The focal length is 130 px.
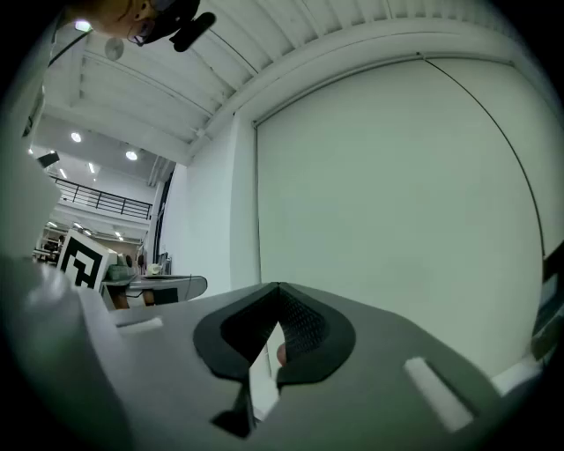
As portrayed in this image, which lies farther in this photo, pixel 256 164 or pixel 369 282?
pixel 256 164

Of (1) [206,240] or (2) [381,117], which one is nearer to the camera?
(2) [381,117]

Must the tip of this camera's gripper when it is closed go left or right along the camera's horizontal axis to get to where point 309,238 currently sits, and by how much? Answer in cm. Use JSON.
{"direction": "right", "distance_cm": 14.1}

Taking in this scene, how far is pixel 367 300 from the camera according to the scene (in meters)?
0.423

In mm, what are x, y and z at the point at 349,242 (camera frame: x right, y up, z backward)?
(284, -94, -518)

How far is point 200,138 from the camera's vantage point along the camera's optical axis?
1237 mm

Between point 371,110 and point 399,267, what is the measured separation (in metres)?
0.824

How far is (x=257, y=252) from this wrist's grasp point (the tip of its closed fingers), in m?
0.706

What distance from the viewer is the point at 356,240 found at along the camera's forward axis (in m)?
0.502

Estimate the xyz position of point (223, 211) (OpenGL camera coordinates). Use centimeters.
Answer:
(-33.2, 4.9, -72.1)

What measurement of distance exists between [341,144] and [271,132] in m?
0.595

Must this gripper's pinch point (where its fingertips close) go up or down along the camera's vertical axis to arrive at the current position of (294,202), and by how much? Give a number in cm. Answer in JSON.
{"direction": "up", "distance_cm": 15.1}

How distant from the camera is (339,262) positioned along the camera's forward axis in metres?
0.522

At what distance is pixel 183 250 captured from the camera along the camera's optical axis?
1.000 meters

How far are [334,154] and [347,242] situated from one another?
0.450 metres

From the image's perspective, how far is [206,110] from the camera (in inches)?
42.28

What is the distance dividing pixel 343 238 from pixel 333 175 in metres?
0.306

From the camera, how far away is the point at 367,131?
543mm

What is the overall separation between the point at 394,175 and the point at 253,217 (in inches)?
30.62

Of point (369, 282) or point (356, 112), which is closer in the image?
point (369, 282)

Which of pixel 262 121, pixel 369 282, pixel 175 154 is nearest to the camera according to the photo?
pixel 369 282

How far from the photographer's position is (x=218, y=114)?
3.392ft

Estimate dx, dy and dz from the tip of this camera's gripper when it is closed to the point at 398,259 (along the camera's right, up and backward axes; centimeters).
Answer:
(44.6, -9.4, -28.5)

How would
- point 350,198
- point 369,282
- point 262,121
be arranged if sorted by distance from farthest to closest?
point 262,121 > point 350,198 > point 369,282

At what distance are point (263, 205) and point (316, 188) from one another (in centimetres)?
34.9

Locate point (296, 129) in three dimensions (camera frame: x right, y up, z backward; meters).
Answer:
(0.103, 0.626, -0.812)

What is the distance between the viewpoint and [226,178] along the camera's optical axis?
786 mm
